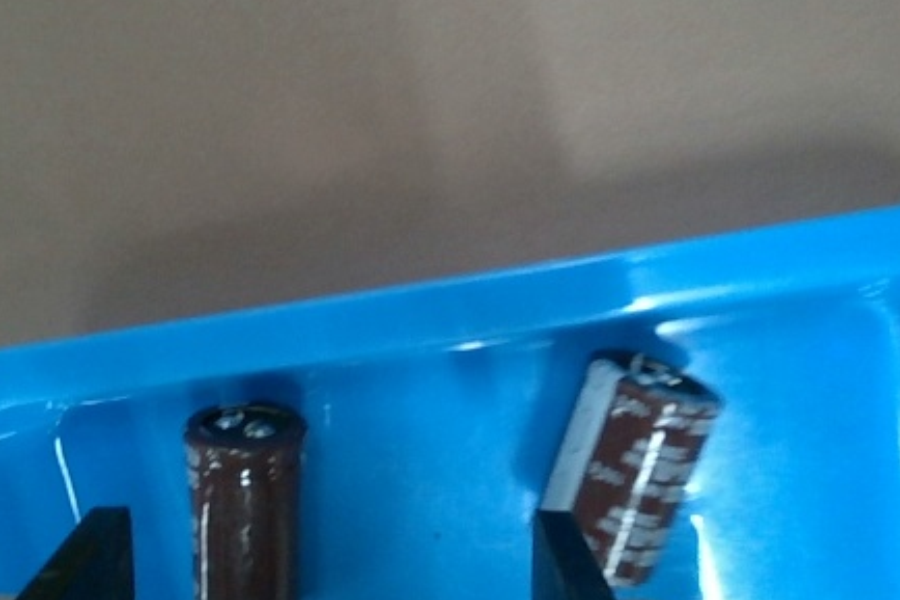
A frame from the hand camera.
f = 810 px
Check whether the end effector's approach axis comes within 1.7 inches of the dark brown capacitor at 639,422. -> no
